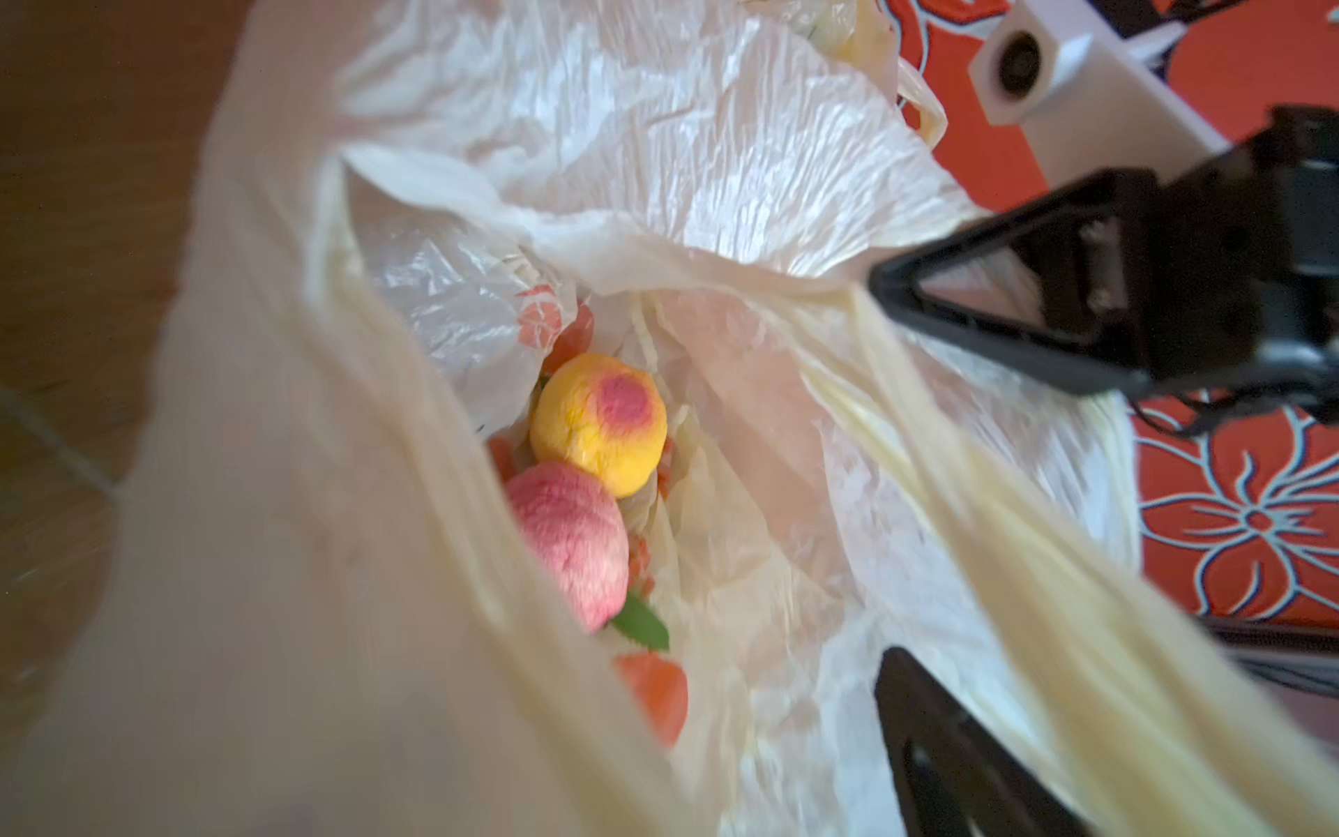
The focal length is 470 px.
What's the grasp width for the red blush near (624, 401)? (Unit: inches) 1.0
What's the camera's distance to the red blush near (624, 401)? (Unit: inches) 8.6
